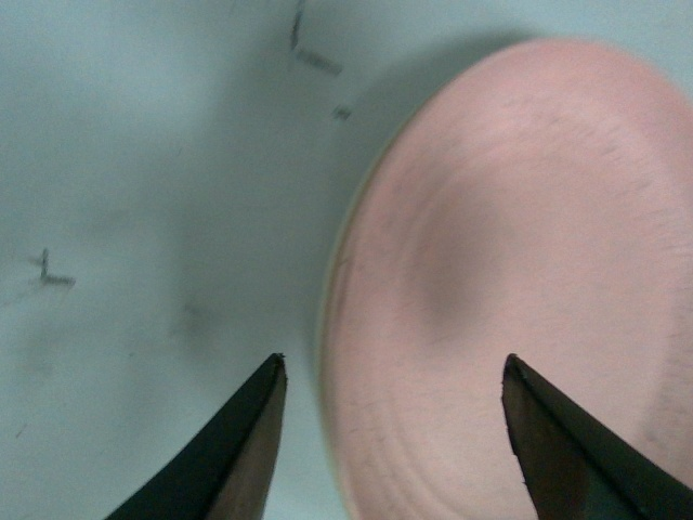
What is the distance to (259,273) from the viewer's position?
144mm

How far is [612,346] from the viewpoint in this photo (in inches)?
7.95

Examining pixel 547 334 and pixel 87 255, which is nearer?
pixel 87 255

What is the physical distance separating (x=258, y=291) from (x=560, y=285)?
0.132 meters

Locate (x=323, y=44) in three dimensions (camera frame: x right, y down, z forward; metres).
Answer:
(-0.008, -0.080, 0.156)

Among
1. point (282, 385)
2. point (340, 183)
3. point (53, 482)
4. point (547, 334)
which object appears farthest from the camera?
point (547, 334)

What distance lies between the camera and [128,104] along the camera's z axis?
129 millimetres

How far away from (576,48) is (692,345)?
165 mm

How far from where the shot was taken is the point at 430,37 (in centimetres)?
17.5

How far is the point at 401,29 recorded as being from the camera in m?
0.170

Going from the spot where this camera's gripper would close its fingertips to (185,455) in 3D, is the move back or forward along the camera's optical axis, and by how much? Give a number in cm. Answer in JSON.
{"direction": "back", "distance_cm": 3.3}

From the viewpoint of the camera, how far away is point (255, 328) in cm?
14.2

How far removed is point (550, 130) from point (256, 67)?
0.400ft

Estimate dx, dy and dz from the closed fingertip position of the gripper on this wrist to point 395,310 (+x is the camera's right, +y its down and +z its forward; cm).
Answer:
(0.8, -0.6, 4.7)

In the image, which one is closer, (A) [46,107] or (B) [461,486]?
(A) [46,107]

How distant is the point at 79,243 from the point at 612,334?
220 mm

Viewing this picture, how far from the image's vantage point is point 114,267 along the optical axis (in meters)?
0.126

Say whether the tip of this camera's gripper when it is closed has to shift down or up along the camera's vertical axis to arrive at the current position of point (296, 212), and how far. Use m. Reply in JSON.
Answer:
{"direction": "up", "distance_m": 0.040}

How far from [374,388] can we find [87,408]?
86mm

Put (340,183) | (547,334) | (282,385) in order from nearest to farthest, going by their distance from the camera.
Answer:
(282,385), (340,183), (547,334)

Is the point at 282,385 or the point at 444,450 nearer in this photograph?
the point at 282,385

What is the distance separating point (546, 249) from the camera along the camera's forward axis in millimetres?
186

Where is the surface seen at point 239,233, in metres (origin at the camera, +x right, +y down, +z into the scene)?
(-0.035, -0.011, 0.142)

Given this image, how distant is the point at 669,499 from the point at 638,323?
0.178 m

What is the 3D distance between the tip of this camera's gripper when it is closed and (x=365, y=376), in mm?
42

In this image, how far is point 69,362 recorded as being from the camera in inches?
4.76

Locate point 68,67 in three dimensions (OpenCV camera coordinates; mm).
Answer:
(-80, -57, 123)
